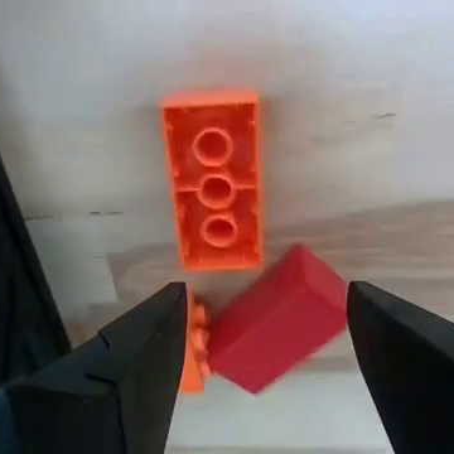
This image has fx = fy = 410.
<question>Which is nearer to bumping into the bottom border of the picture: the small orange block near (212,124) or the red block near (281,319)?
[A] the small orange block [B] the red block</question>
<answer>[B]</answer>
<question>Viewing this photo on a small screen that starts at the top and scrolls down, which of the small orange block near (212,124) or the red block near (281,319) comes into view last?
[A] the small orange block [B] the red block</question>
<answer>[B]</answer>
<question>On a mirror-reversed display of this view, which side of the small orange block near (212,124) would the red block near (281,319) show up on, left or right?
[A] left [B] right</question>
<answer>[A]</answer>
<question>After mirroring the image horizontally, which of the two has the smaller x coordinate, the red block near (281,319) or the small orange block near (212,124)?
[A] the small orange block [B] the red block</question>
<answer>[B]</answer>
